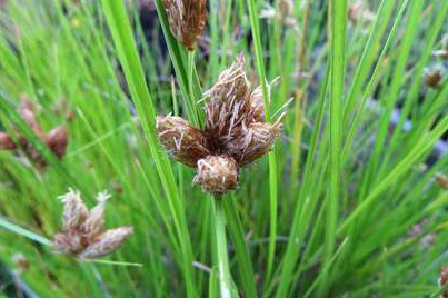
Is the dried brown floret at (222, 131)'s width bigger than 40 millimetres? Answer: No
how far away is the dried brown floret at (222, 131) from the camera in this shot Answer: Around 15.4 centimetres
